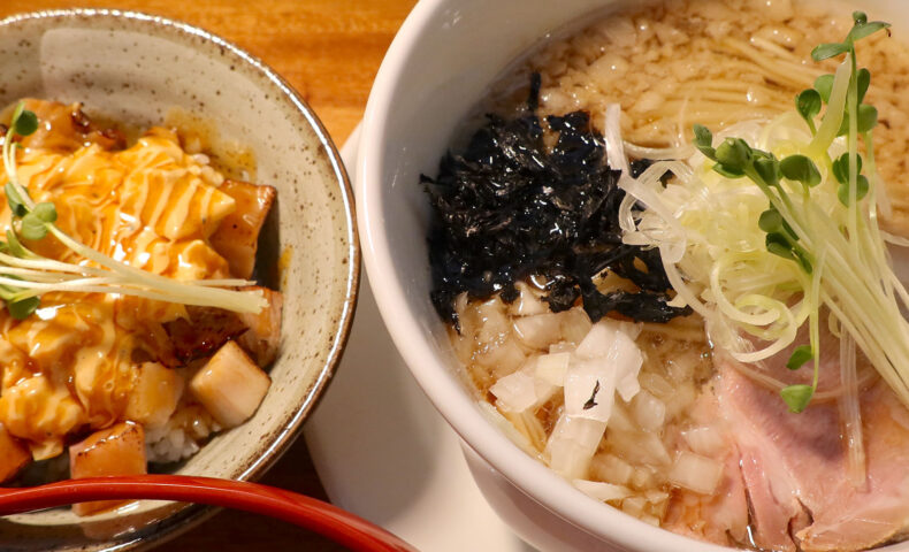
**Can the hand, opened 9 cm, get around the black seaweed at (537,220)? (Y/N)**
Y

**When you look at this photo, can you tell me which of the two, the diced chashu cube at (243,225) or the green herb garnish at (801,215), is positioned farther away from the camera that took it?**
the diced chashu cube

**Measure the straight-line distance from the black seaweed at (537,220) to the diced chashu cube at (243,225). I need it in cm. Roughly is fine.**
approx. 10 cm

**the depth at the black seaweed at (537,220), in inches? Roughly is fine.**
approx. 12 in

